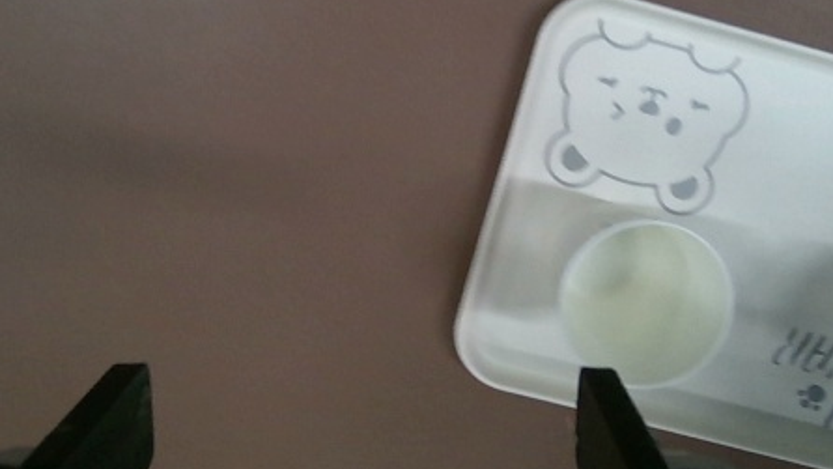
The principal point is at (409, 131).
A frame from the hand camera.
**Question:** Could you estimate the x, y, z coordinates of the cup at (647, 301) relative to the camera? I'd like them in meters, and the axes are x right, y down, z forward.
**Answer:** (0.131, 0.094, 0.398)

